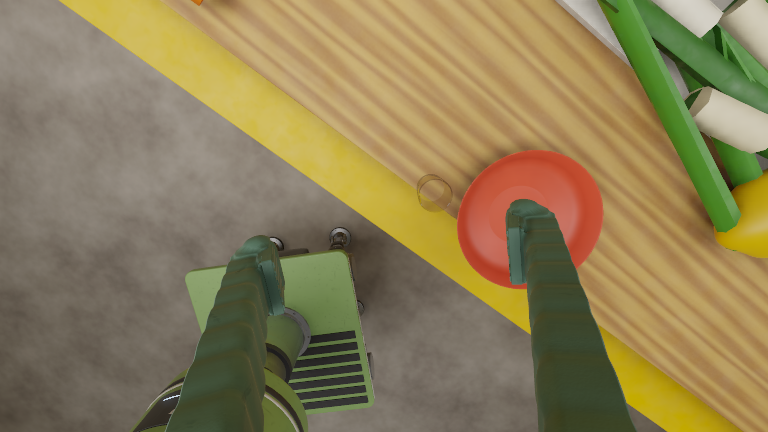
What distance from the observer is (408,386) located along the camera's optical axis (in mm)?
1836

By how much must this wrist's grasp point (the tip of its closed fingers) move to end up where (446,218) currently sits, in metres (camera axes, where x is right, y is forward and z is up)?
(0.129, 0.550, 0.015)

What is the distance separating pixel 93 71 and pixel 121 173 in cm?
41.6

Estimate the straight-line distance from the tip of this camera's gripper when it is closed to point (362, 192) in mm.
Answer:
545

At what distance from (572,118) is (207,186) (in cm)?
144.8

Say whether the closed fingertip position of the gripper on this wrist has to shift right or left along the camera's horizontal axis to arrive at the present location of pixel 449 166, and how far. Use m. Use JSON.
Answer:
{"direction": "right", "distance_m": 0.120}

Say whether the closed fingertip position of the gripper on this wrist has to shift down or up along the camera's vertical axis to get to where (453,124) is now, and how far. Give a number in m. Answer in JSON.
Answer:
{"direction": "up", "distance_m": 0.189}

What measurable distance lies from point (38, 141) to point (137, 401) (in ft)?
4.380

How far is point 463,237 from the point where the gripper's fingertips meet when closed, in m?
0.474

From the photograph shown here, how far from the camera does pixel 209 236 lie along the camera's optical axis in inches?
64.91

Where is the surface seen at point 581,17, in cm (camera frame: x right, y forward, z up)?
(33.2, 61.2, 33.3)

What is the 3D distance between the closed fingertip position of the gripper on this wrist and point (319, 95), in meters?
0.510

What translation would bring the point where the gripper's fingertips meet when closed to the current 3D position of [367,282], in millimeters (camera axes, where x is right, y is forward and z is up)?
(-82, 1461, -289)

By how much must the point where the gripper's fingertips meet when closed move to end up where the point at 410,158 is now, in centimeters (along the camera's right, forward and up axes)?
(4.5, 45.9, 12.9)

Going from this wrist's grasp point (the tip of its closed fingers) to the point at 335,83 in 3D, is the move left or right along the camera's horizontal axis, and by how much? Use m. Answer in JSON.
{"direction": "left", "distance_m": 0.093}

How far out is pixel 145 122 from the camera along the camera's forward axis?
5.001 feet

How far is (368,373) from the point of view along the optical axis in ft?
3.997

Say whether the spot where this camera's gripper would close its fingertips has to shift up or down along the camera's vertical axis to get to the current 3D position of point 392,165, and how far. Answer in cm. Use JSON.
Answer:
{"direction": "up", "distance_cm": 11.6}

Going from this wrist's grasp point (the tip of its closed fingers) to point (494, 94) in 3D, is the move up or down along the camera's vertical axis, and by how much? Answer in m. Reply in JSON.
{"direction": "up", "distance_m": 0.240}

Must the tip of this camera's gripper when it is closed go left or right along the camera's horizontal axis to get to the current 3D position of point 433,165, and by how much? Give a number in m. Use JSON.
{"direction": "right", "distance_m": 0.089}
